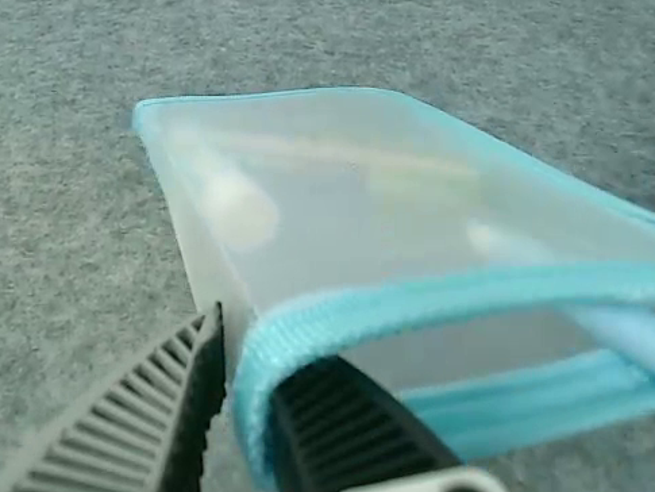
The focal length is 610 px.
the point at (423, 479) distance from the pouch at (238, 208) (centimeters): 11.4
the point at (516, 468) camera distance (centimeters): 18.3
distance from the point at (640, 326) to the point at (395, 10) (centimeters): 23.7
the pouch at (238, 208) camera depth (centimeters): 17.8
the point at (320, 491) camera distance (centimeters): 8.1
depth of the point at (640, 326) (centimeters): 13.9
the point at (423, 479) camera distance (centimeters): 7.8
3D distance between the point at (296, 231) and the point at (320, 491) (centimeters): 9.9
